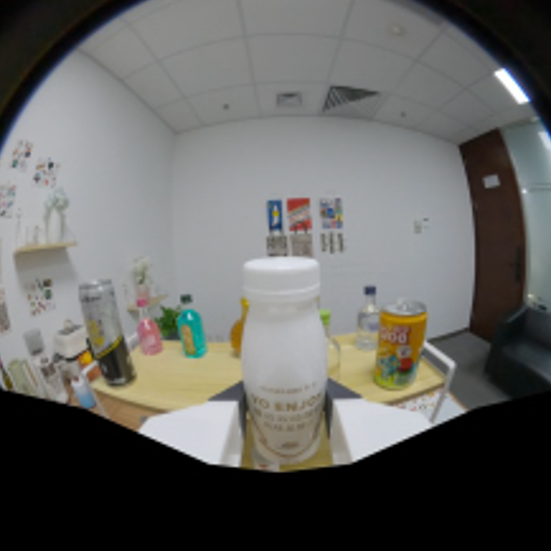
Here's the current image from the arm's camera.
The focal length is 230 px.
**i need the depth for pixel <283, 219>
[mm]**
1974mm

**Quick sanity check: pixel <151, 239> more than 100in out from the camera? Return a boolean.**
False

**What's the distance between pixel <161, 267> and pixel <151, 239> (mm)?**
283mm

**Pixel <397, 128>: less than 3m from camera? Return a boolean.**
True

